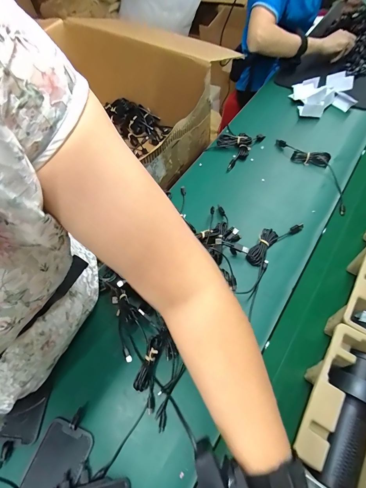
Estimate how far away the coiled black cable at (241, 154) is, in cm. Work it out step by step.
Opposite edges: (229, 163), (265, 137)
Actual size ≈ 11.7 cm
Size in pixels = √((265 - 229)² + (163 - 137)²) = 44 px
Focal length ≈ 260 px
Depth = focal length · actual size / size in pixels = 260 · 11.7 / 44 = 69.1 cm
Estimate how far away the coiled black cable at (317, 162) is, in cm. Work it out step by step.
Opposite edges: (277, 139), (345, 212)
Actual size ≈ 24.5 cm
Size in pixels = √((345 - 277)² + (212 - 139)²) = 100 px
Depth = focal length · actual size / size in pixels = 260 · 24.5 / 100 = 63.7 cm
